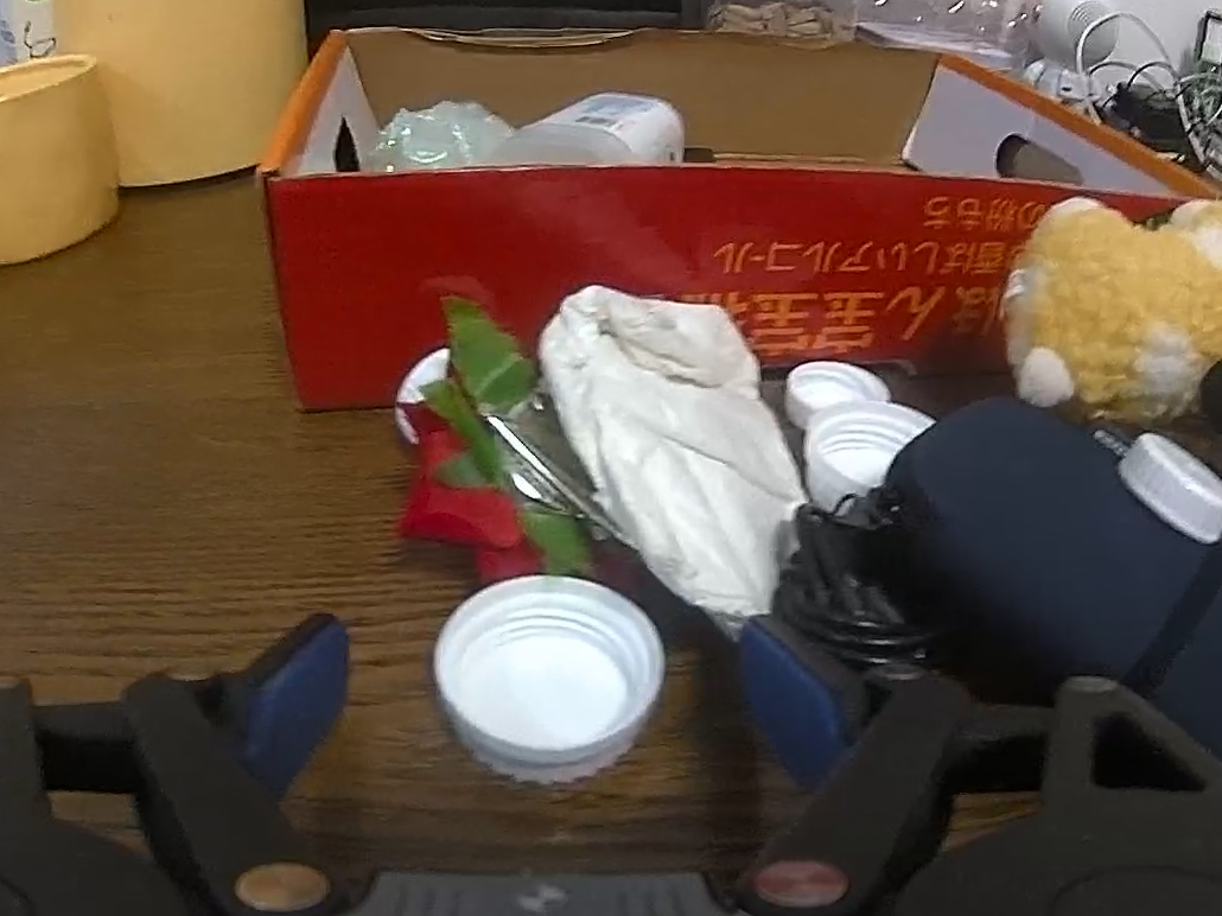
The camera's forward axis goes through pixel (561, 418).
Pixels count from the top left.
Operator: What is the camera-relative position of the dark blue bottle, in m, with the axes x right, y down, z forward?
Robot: (0.106, 0.031, 0.148)
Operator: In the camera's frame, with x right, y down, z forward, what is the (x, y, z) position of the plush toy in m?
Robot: (0.146, -0.023, 0.178)
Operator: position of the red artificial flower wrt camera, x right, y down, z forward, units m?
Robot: (-0.011, 0.012, 0.176)
